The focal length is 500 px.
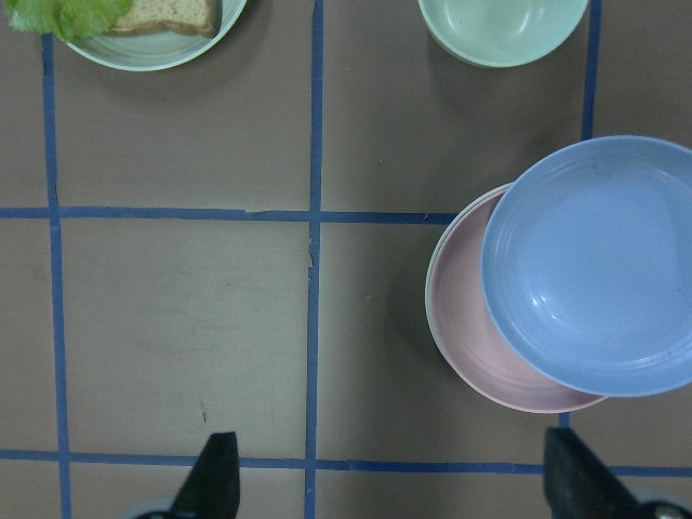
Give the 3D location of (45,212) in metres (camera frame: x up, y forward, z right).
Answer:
(0.043, 0.468, -0.286)

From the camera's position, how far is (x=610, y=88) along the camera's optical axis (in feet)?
1.460

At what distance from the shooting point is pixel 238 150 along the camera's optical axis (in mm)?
459

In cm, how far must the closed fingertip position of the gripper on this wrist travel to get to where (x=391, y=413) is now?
33.6

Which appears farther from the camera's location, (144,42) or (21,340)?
(21,340)

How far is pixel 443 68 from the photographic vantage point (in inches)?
17.60

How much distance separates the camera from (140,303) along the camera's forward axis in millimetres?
475

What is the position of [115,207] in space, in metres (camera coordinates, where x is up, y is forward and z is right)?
(0.048, 0.466, -0.220)

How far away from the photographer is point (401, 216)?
46.3 cm

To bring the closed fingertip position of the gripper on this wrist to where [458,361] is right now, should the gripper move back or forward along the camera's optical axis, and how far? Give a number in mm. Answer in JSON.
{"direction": "forward", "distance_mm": 292}

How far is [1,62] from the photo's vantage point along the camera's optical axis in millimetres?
455

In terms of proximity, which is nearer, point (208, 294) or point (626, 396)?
point (626, 396)

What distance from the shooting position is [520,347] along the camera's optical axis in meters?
0.421

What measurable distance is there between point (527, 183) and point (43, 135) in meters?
0.433

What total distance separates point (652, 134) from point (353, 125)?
270 mm

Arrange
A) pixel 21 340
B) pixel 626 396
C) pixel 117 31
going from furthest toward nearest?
1. pixel 21 340
2. pixel 117 31
3. pixel 626 396

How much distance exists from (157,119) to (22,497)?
40.1 cm

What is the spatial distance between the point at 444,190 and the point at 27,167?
1.273ft

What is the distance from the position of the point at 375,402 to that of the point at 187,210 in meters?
0.255

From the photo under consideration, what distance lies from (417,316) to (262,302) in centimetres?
14.8

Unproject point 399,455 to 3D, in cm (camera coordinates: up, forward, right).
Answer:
(-19.2, 48.7, 4.7)

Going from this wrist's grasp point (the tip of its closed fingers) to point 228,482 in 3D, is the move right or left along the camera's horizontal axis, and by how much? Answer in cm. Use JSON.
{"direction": "left", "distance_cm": 4.5}

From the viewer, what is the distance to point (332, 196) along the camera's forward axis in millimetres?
461

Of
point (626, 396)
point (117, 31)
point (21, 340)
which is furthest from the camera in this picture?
point (21, 340)

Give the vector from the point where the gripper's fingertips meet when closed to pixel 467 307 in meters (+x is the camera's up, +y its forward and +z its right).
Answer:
(0.013, 0.301, 0.096)

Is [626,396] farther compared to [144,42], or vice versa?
[144,42]

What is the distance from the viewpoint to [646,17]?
43.8 centimetres
